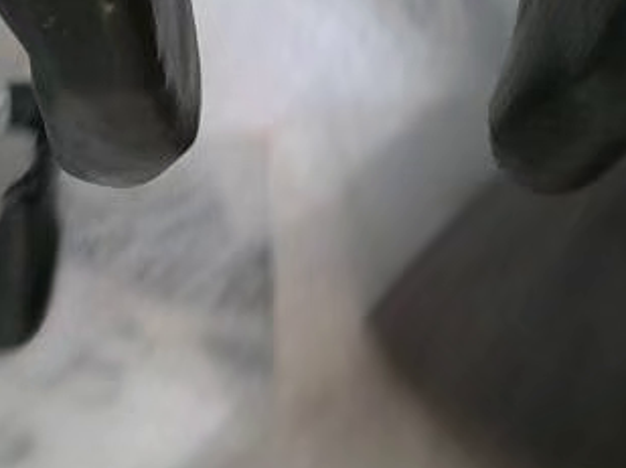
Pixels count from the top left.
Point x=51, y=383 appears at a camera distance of five hundred seventy-two millimetres.
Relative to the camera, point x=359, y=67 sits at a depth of six hundred forty-six millimetres.
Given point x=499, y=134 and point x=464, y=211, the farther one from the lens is point x=464, y=211.
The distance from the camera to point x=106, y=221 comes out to five hundred eighty-eight millimetres.
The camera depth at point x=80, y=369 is five hundred seventy-seven millimetres.
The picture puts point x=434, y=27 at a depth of six hundred sixty-five millimetres.
